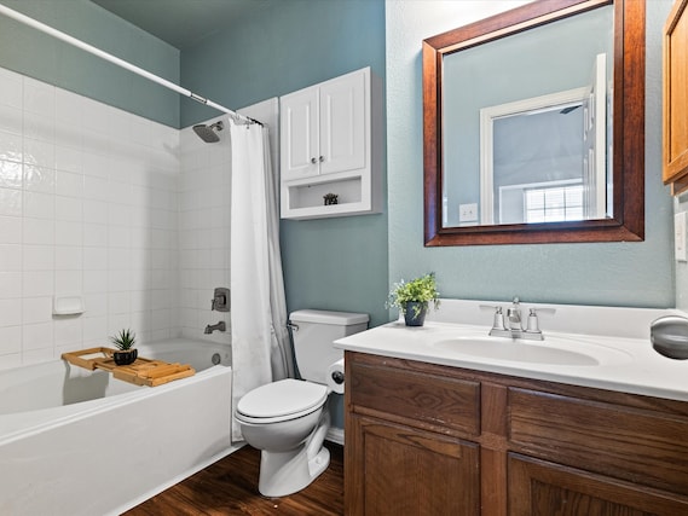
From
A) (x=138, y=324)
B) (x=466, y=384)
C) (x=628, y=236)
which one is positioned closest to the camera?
(x=466, y=384)

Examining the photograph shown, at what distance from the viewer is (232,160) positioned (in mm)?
2145

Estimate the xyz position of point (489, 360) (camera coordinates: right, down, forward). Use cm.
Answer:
(40, 28, 106)

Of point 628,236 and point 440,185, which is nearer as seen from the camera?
point 628,236

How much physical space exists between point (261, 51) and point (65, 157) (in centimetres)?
142

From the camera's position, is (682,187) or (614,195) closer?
(682,187)

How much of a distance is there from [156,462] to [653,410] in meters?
1.87

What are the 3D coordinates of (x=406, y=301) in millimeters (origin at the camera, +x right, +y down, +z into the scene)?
(251, 176, 1529)

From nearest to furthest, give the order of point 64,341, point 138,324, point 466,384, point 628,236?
point 466,384
point 628,236
point 64,341
point 138,324

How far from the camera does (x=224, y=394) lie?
2.05 meters

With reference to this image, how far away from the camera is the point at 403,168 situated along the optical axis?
1.72 m

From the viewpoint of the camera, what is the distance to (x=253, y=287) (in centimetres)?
219

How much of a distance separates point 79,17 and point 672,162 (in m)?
3.10

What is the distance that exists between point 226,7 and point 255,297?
6.37 ft

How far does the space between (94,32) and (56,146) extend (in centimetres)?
83

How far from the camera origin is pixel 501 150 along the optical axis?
153 centimetres

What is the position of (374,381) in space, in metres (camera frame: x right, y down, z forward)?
(0.10, 0.40, 1.24)

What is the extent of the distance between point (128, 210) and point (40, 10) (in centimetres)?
122

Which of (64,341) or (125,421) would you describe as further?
(64,341)

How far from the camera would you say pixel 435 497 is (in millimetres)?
1112

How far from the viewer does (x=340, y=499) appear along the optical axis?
1.66 m

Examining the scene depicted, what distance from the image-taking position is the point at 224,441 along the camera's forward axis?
2.04 meters

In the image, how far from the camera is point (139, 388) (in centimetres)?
192
